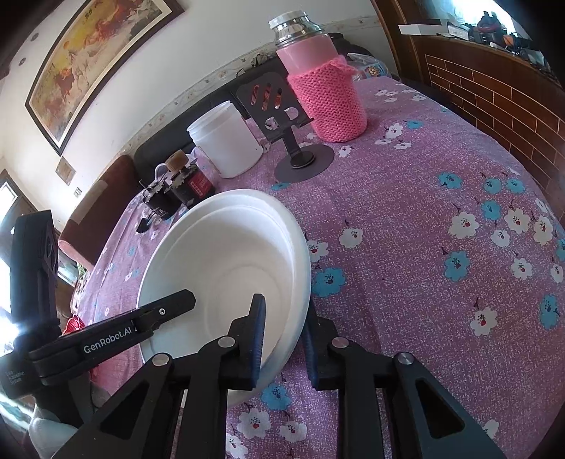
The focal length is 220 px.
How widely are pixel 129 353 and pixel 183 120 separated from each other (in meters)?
1.485

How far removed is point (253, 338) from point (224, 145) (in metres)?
0.280

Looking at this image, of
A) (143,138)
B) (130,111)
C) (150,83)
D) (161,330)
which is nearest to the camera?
(161,330)

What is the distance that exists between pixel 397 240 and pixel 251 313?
119 millimetres

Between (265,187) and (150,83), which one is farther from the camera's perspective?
(150,83)

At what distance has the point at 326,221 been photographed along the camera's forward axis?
19.0 centimetres

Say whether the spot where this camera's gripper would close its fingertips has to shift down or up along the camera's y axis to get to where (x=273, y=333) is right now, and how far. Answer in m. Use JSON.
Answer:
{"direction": "down", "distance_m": 0.027}

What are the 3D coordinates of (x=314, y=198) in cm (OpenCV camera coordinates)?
(3.6, -4.6, 21.5)

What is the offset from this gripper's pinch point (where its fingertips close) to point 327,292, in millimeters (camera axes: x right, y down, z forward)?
(34, -1, 23)

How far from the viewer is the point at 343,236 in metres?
0.173

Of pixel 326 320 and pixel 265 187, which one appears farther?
pixel 265 187

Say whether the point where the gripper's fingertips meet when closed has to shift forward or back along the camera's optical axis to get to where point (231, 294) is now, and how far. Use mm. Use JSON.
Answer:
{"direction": "forward", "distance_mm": 48}

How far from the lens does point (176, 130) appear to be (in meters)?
1.243

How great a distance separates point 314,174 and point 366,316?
0.171 meters

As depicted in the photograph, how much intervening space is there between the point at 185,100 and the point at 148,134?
45.2 centimetres

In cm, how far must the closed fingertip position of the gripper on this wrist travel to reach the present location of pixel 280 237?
4.1

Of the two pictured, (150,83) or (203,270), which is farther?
(150,83)

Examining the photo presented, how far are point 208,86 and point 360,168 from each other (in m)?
1.552

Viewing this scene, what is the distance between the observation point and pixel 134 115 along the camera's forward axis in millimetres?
1241

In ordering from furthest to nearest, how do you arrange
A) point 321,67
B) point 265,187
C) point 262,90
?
point 265,187 > point 262,90 > point 321,67

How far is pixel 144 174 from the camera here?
54.69 inches

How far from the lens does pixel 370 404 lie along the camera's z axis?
1.80 inches

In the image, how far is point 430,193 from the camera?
0.149 metres

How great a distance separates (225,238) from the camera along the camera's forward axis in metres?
0.175

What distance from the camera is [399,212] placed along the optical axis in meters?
0.158

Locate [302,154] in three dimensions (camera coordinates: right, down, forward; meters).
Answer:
(0.032, -0.121, 0.273)

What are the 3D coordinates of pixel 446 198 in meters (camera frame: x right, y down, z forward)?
(0.139, -0.037, 0.138)
